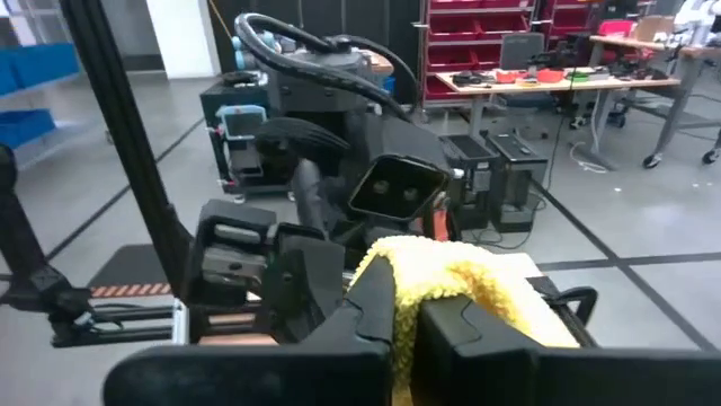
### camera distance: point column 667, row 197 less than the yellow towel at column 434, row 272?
No

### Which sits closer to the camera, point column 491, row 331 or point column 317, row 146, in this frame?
Point column 491, row 331

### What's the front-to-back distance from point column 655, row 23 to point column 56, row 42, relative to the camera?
0.5 m

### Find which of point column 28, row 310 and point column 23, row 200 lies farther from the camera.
Point column 23, row 200

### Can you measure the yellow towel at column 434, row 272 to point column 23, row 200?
4.2 m

